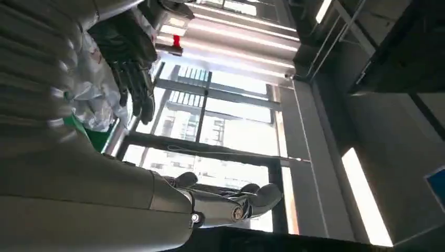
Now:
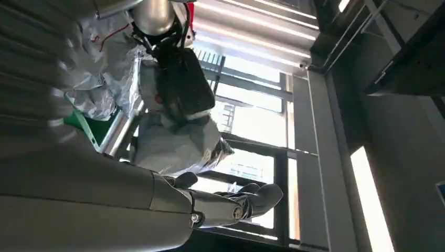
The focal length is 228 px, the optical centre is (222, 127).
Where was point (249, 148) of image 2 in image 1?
[242, 159]
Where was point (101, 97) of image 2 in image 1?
[100, 107]
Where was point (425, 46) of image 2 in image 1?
[397, 47]
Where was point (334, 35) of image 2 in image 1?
[314, 45]
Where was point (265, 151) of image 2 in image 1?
[259, 161]
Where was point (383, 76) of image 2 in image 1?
[364, 77]
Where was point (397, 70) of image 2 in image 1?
[375, 70]
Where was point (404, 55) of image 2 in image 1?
[381, 54]
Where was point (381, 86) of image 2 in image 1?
[363, 85]
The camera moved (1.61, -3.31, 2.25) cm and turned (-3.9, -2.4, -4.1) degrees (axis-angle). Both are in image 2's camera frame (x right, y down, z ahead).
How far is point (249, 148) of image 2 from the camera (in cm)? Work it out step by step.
In image 1: (242, 159)
Lens distortion: small
With the camera's turn undone = (242, 159) rotated by (3.9, 2.4, 4.1) degrees = (250, 145)
Disparity in y = 145 - 148 = -3 px, too small to triangulate
Estimated depth ≈ 302.5 cm
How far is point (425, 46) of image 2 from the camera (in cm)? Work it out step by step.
In image 1: (397, 47)
Lens distortion: small
With the camera's turn undone = (397, 47) rotated by (3.9, 2.4, 4.1) degrees = (424, 40)
Disparity in y = 40 - 46 = -6 px, too small to triangulate
Estimated depth ≈ 84.8 cm
